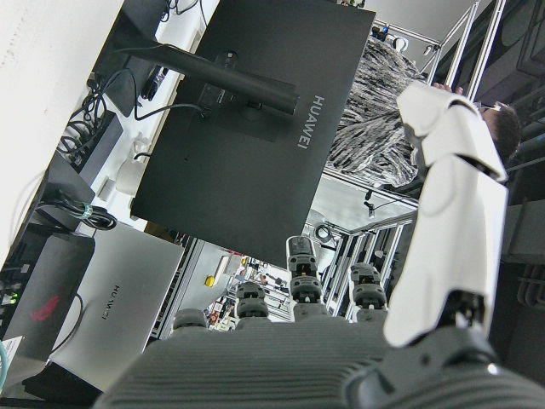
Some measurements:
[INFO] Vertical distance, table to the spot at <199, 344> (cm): 28.6
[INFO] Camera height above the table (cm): 29.0
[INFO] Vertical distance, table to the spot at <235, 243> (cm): 25.5
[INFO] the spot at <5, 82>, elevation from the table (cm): 0.0
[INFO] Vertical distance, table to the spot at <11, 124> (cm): 0.0
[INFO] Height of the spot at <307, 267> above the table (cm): 32.0
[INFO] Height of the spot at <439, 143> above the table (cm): 32.6
